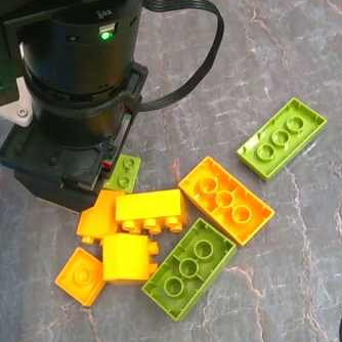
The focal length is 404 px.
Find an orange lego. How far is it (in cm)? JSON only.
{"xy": [234, 199], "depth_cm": 28.8}
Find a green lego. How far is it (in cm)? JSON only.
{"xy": [188, 268], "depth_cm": 28.4}
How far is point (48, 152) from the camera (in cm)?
24.2
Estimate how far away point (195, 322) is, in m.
0.28
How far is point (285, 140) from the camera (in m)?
0.31
